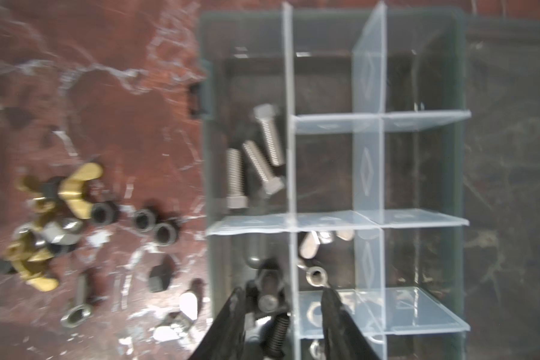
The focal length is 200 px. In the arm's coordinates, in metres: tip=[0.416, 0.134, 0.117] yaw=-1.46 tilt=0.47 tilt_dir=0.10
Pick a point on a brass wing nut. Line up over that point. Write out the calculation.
Brass wing nut: pixel (70, 191)
Spot straight below the gripper: (283, 236)
Error right in the image ≈ -0.189 m
Error up in the image ≈ 0.041 m
Image right, in the arm's axes = (cos(yaw), sin(yaw)) = (cos(-1.46), sin(-1.46)) = (0.111, -0.994)
Image up, in the arm's axes = (-sin(yaw), cos(yaw)) = (0.994, 0.111)
Move = error right · image right + error up · image up = -0.189 · (0.111, -0.994) + 0.041 · (0.994, 0.111) = (0.020, 0.192) m
Goal = tip + move = (0.416, 0.134) + (0.020, 0.192) = (0.436, 0.326) m
Length of the move = √(0.020² + 0.192²) = 0.193 m
Lined up before the move (within 0.02 m)? 0.193 ≥ 0.02, so no
